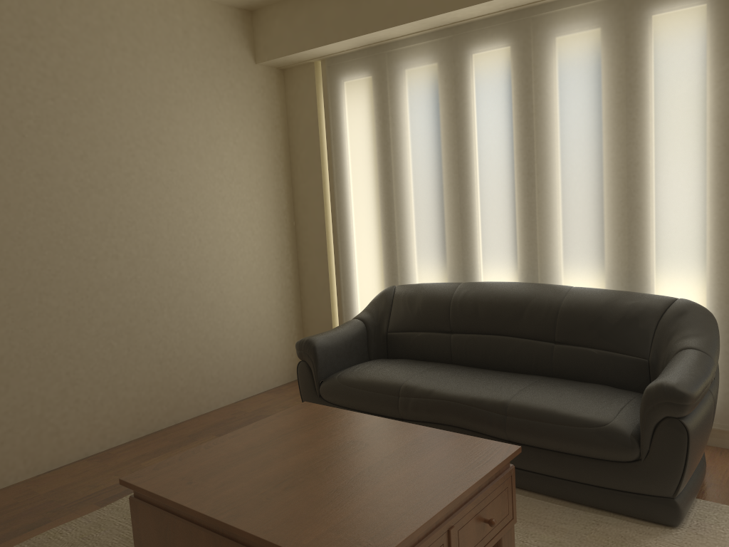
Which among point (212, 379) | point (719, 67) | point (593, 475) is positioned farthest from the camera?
point (212, 379)

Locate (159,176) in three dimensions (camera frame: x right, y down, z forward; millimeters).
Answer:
(-1405, -660, 4319)

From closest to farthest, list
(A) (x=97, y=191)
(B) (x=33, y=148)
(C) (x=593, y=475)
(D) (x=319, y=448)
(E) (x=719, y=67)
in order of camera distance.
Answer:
(D) (x=319, y=448) → (C) (x=593, y=475) → (E) (x=719, y=67) → (B) (x=33, y=148) → (A) (x=97, y=191)

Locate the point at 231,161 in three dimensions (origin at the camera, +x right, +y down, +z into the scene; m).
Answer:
(-1.01, -0.85, 4.80)

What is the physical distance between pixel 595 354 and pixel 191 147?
9.96 ft

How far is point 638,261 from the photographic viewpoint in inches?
143

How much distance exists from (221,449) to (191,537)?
1.61 ft

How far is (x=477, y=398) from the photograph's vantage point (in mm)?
3255

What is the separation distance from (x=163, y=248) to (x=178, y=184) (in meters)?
0.47

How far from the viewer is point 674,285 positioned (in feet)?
11.6

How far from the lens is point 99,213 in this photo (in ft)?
13.1

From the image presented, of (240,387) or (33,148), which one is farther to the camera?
(240,387)

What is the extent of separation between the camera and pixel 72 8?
383cm

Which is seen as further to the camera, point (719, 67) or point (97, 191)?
point (97, 191)

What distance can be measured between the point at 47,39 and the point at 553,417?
11.5ft

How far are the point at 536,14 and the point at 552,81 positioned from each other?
1.37 feet

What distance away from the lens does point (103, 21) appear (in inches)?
157

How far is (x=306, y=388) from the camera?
13.1 ft

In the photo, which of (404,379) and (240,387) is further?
(240,387)

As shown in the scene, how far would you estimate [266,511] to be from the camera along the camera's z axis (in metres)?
2.11

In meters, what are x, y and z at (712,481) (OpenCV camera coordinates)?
(1.73, 1.03, 3.13)

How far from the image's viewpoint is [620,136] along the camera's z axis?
11.9 ft

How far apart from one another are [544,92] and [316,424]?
7.96ft
